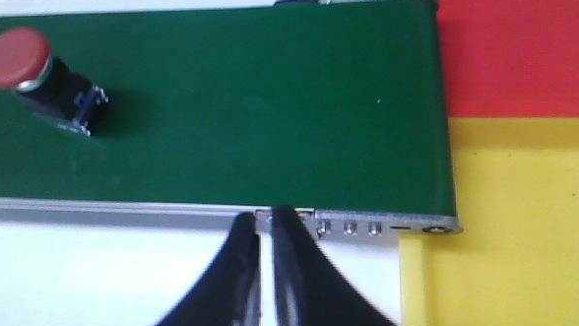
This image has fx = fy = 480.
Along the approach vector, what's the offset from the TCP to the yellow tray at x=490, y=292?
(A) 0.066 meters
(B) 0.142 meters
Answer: (B) 0.142 meters
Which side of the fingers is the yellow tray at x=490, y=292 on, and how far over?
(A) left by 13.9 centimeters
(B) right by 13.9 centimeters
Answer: (B) right by 13.9 centimeters
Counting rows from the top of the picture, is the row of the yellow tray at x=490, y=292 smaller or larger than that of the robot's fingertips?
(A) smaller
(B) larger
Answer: (B) larger
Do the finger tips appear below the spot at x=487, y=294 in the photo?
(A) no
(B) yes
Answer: (A) no
